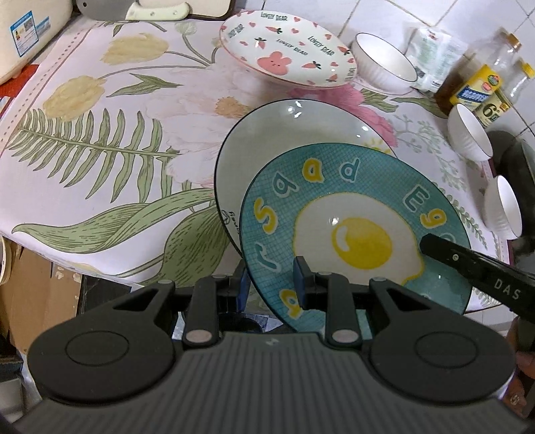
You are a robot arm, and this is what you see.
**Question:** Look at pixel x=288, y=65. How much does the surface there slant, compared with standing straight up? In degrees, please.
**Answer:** 89

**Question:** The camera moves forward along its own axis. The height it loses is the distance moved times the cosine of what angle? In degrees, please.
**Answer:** 23

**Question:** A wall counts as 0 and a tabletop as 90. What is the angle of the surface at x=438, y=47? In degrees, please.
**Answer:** 25

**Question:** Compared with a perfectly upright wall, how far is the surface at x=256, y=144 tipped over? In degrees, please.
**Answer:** 66

